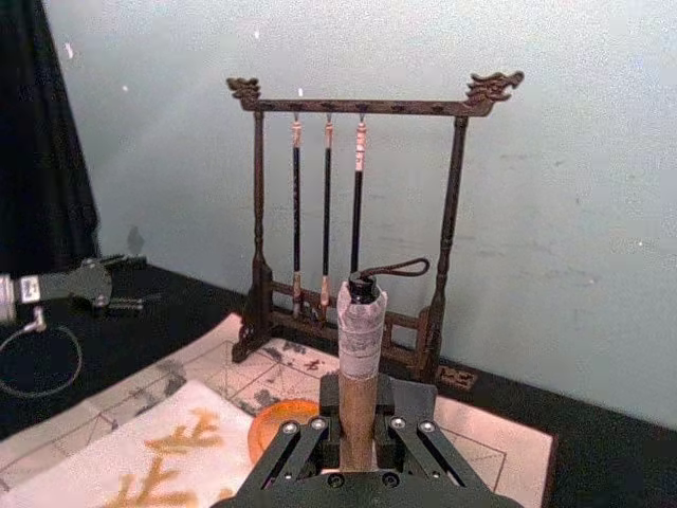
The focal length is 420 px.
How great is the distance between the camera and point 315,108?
18.36 inches

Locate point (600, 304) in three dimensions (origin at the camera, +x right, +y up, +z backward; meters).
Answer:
(0.307, -0.058, -0.480)

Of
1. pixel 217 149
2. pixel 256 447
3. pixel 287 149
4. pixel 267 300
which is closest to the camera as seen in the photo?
pixel 256 447

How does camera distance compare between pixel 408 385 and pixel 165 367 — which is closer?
pixel 408 385

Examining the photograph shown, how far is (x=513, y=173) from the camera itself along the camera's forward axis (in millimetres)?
491

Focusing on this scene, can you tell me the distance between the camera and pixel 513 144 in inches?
18.98

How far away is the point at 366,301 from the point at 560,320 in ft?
1.583

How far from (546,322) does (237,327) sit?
44.5 centimetres

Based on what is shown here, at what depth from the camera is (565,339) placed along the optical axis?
0.511 meters

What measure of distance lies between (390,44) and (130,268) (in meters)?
0.448

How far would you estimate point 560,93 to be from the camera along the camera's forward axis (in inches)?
17.48

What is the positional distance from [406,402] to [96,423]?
342 mm

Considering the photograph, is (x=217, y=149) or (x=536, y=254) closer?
(x=536, y=254)

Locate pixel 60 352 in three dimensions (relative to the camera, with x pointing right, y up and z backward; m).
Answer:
(-0.393, -0.141, -0.590)

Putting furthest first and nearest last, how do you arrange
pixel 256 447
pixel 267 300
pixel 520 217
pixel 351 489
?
pixel 267 300 → pixel 520 217 → pixel 256 447 → pixel 351 489

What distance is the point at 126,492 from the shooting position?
14.77 inches

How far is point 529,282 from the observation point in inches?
20.28

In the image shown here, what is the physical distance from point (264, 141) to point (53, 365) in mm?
445

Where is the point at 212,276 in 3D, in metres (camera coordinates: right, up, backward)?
(-0.251, -0.045, -0.845)

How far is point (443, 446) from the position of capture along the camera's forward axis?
0.126m

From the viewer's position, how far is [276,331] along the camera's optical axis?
655mm

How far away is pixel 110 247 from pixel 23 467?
27.78 inches

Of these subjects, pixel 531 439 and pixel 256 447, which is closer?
pixel 256 447
